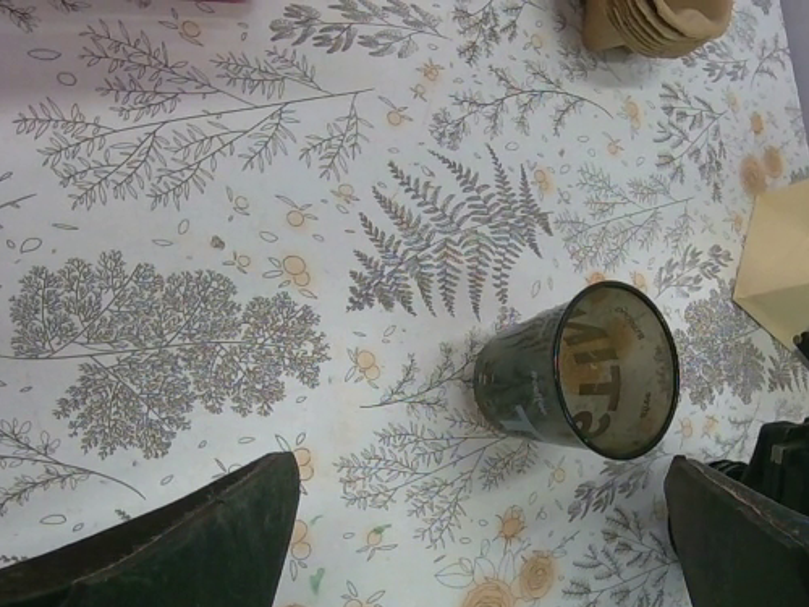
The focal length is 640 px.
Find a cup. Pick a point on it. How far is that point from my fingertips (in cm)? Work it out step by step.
Where the fingertips would meet: at (483, 471), depth ≈ 14.9 cm
Cup: at (583, 376), depth ≈ 38.5 cm
Ahead = object depth - fingertip depth = 38.5 - 14.9 = 23.6 cm
Right of the fingertips ≈ 5.8 cm
Down from the fingertips ≈ -2.9 cm
Total distance = √(ahead² + right² + down²) = √(23.6² + 5.8² + (-2.9)²) = 24.5 cm
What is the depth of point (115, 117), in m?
0.276
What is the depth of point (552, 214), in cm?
42.1
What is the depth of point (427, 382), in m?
0.359
